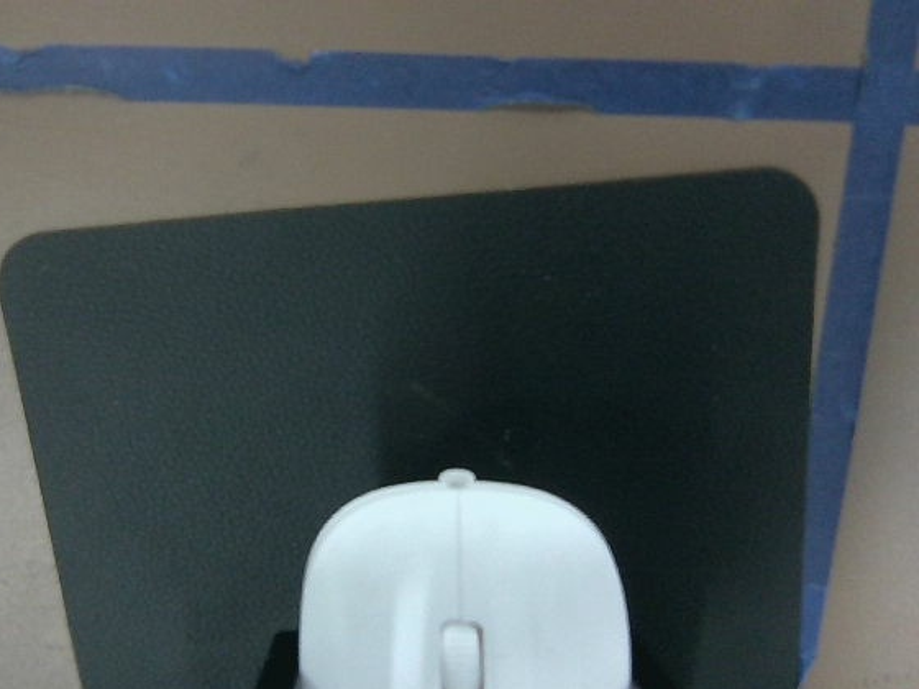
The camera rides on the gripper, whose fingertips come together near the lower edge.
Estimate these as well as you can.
According to the wrist camera, the mouse seen at (x=465, y=635) sits relative to the claw's center line at 2.3 cm up.
